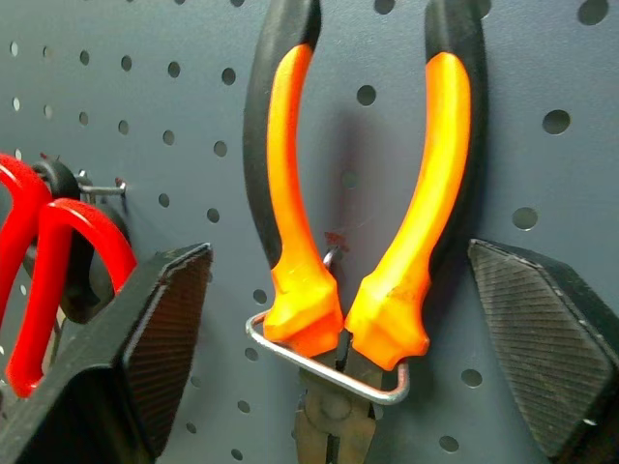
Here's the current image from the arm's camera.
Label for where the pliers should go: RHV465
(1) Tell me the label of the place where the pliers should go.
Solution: The pliers should go to the place labelled RHV465.
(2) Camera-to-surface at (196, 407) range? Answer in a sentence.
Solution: The picture puts the surface at (196, 407) at a depth of 17.7 centimetres.
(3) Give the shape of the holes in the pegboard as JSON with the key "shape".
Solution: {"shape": "round"}
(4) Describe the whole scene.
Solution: A grey pegboard holds a pair of pliers with orange and black handles, hung with the handles pointing up on a metal hook. Two black gripper fingers with ridged pads sit on either side of the pliers. At the left, red and black looped handles are partly in view near another metal hook.
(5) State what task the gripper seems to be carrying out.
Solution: The gripper seems to be reaching for a hand tool on a pegboard, either to take it down or having just hung it up.
